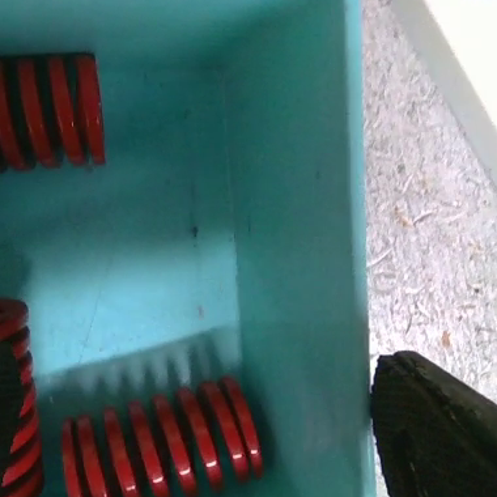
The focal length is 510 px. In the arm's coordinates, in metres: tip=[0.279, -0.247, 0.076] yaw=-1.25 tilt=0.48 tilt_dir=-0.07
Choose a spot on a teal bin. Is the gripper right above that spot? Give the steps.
Teal bin: at (190, 260)
Spot straight below the gripper: (162, 308)
Gap right in the picture ≈ 0.009 m
Gap up in the picture ≈ 0.015 m
Picture right, in the arm's axes = (cos(yaw), sin(yaw)) = (cos(-1.25), sin(-1.25)) = (0.315, -0.949)
Picture up, in the arm's axes = (-sin(yaw), cos(yaw)) = (0.949, 0.315)
Move = gap right · picture right + gap up · picture up = 0.009 · (0.315, -0.949) + 0.015 · (0.949, 0.315) = (0.017, -0.004) m
Target = tip + move = (0.279, -0.247) + (0.017, -0.004) = (0.296, -0.251) m
Length of the move = √(0.017² + (-0.004)²) = 0.017 m
Lined up (within 0.02 m)? 0.017 < 0.02, so yes
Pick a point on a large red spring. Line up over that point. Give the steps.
Large red spring: at (212, 411)
Spot straight below the gripper: (162, 308)
Gap right in the picture ≈ 0.011 m
Gap up in the picture ≈ -0.025 m
Picture right, in the arm's axes = (cos(yaw), sin(yaw)) = (cos(-1.25), sin(-1.25)) = (0.315, -0.949)
Picture up, in the arm's axes = (-sin(yaw), cos(yaw)) = (0.949, 0.315)
Move = gap right · picture right + gap up · picture up = 0.011 · (0.315, -0.949) + (-0.025) · (0.949, 0.315) = (-0.020, -0.018) m
Target = tip + move = (0.279, -0.247) + (-0.020, -0.018) = (0.259, -0.265) m
Length of the move = √((-0.020)² + (-0.018)²) = 0.027 m
Lined up before moving (within 0.02 m)? 0.027 ≥ 0.02, so no
